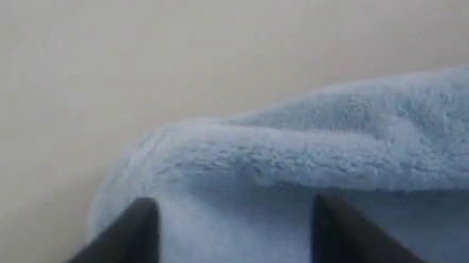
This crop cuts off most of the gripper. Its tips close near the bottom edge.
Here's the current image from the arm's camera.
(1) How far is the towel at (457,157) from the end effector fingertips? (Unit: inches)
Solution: 3.3 inches
